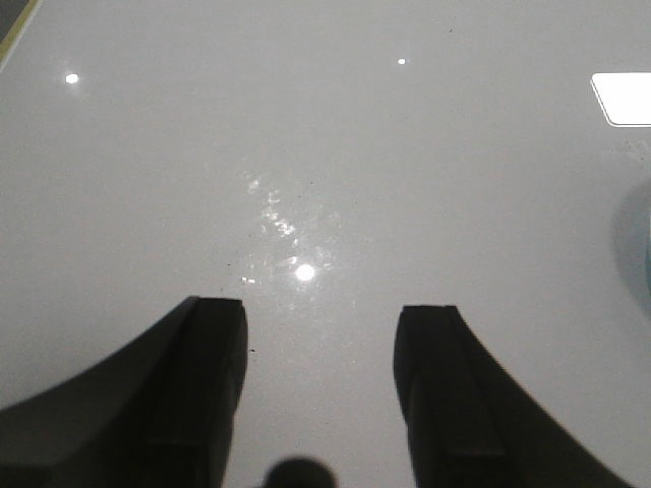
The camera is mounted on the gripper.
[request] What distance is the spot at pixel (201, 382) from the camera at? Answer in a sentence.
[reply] The range from the camera to the spot at pixel (201, 382) is 8.7 cm.
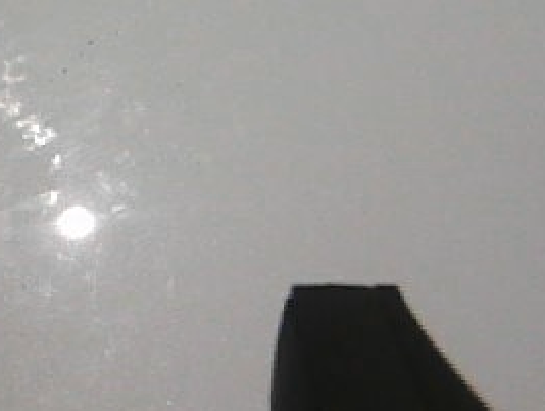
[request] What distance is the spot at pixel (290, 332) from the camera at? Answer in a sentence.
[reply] The range from the camera to the spot at pixel (290, 332) is 11.1 cm.
